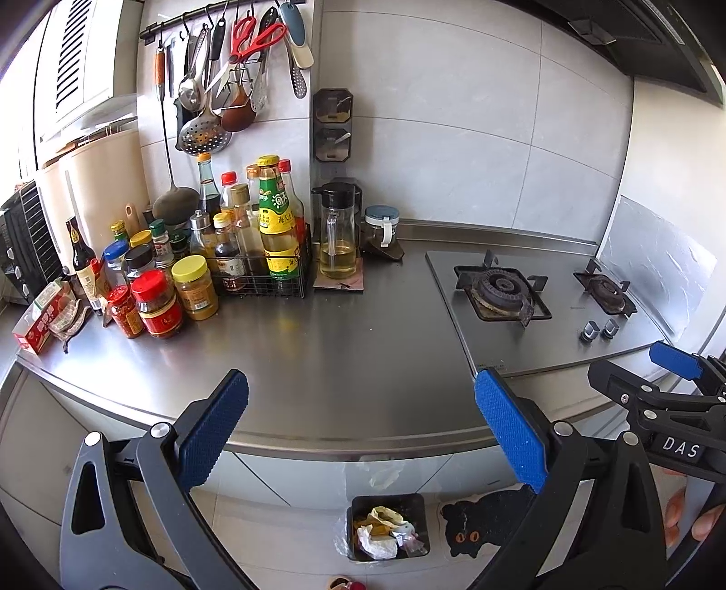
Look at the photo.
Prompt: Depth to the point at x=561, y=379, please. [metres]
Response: 0.389

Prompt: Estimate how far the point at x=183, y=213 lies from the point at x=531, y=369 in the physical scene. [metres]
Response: 0.755

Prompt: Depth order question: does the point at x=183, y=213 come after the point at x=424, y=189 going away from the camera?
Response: No.

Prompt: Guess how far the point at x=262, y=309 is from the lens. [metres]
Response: 0.511

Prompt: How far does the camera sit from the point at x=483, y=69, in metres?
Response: 0.498

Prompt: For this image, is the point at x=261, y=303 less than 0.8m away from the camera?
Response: Yes.

